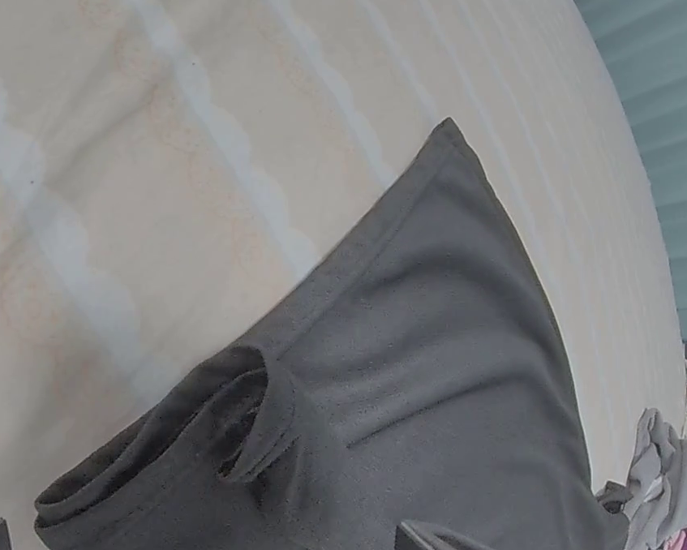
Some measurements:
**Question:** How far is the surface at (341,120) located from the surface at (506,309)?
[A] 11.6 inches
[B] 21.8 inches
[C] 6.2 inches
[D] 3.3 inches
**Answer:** [C] 6.2 inches

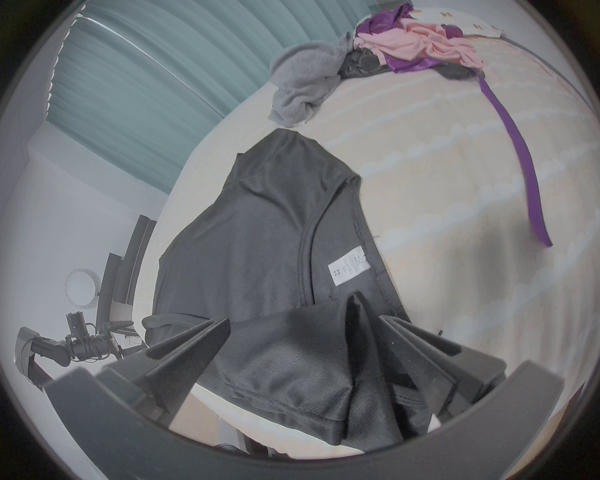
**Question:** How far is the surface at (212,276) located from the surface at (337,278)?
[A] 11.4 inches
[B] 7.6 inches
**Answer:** [B] 7.6 inches

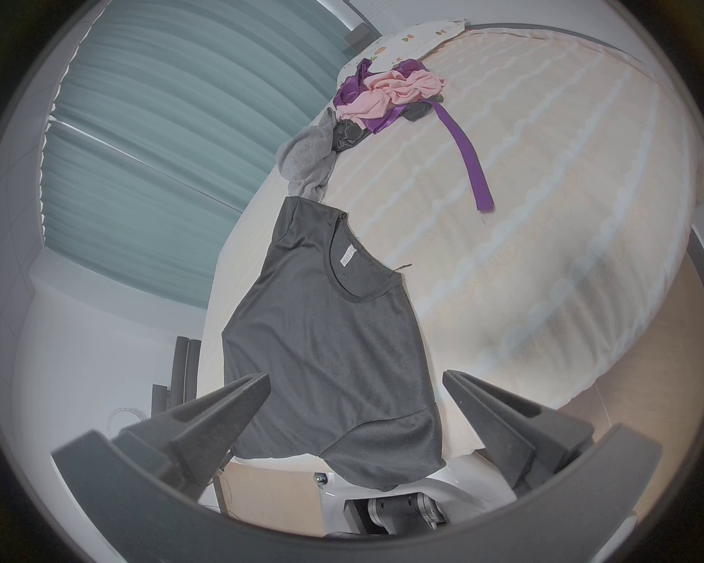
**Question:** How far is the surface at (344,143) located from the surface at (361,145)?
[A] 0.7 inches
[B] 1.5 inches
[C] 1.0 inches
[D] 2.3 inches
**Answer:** [D] 2.3 inches

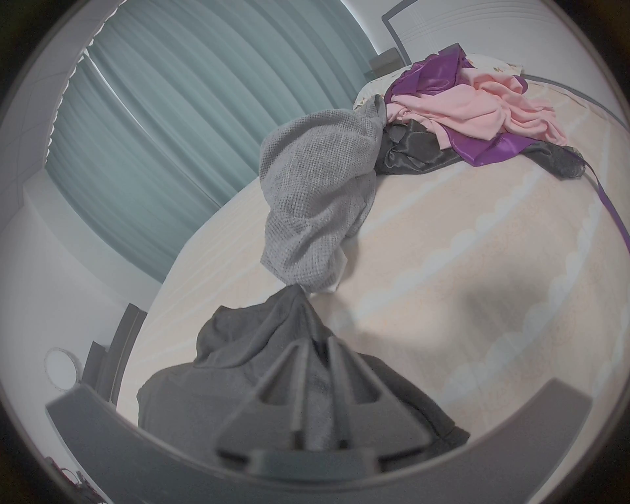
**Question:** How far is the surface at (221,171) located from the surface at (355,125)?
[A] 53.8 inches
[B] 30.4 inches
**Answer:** [A] 53.8 inches

